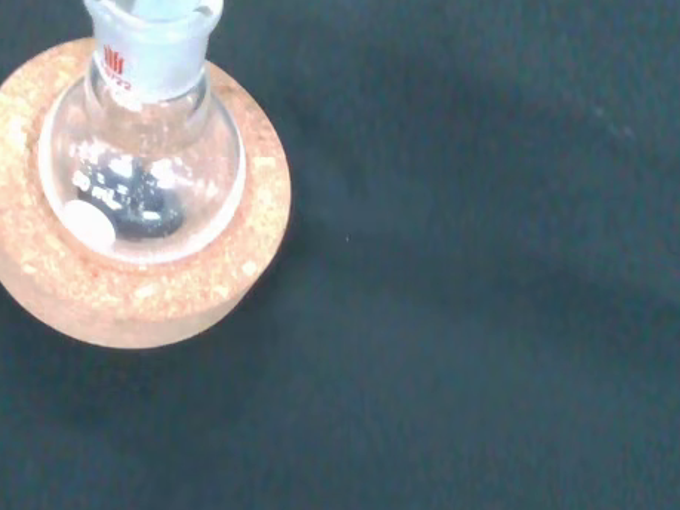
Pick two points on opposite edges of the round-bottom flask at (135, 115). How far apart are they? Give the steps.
Real size ≈ 4.4 cm
Edge pixels: (61, 96), (242, 144)
Apparent size = sqrt((242 - 61)^2 + (144 - 96)^2) = 187 px
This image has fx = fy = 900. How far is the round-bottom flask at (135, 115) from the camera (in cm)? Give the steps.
Distance from the camera = focal length * real size / apparent size = 900 * 4.4 / 187 = 21.2 cm
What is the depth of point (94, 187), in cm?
21.4
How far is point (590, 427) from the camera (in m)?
0.286
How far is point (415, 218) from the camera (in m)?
0.286
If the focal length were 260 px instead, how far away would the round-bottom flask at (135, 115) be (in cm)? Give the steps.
Distance from the camera = focal length * real size / apparent size = 260 * 4.4 / 187 = 6.1 cm
